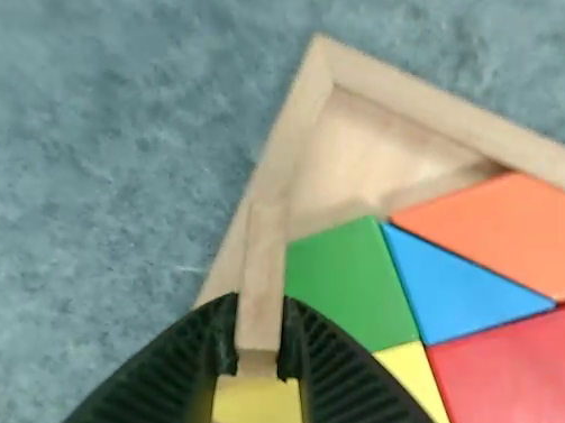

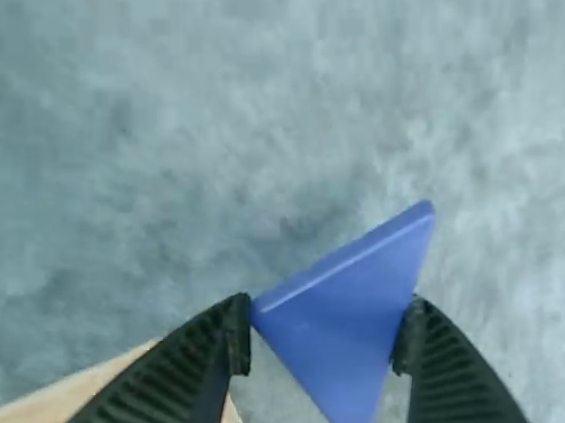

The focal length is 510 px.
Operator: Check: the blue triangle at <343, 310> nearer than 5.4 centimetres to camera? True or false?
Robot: false
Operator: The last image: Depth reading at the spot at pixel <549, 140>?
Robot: about 12.1 centimetres
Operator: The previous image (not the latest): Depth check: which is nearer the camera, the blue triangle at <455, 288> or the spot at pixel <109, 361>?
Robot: the blue triangle at <455, 288>
